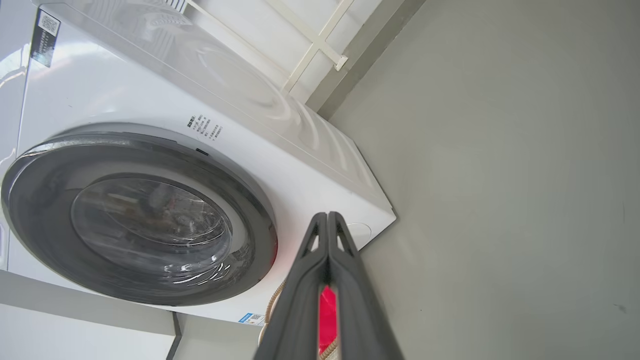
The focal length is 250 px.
Along the camera's viewing axis, pixel (214, 70) is 475 mm out.
Measured from the camera, the farther of pixel (138, 60) and pixel (188, 253) is pixel (188, 253).
Checking pixel (241, 123) against pixel (116, 205), the farther from the camera turns out to be pixel (116, 205).
